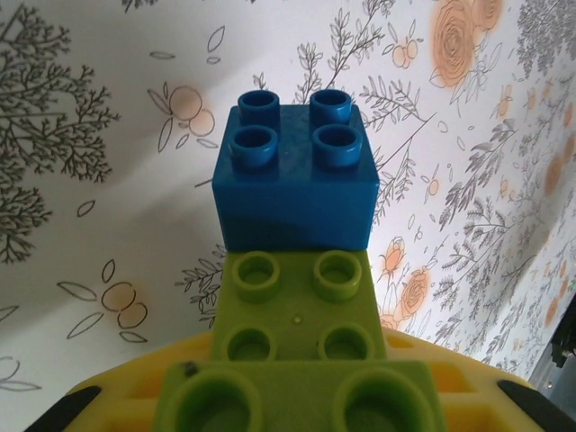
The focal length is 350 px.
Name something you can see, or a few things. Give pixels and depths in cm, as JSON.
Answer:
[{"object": "light green brick", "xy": [298, 305], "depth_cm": 6.8}, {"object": "blue brick", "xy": [296, 172], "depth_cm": 6.7}]

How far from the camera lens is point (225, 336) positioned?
63mm

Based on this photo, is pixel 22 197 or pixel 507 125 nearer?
pixel 22 197

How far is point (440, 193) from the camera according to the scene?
8.14 inches

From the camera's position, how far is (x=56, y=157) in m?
0.088

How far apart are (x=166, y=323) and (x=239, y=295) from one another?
61 millimetres

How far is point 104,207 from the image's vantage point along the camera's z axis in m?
0.098

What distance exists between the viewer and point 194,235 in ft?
0.381

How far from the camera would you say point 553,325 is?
45.0cm

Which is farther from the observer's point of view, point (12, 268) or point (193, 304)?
point (193, 304)

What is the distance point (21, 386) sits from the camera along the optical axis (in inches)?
3.70

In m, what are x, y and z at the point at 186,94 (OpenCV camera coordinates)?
(-0.031, -0.037, 0.105)

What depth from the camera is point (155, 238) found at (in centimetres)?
10.8

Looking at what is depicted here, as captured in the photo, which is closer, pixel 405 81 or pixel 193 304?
pixel 193 304

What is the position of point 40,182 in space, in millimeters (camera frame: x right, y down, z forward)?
(-63, -9, 87)

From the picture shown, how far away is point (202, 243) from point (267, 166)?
6.0 cm

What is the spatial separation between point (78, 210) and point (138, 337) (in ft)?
0.147

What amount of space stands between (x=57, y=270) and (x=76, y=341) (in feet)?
0.074
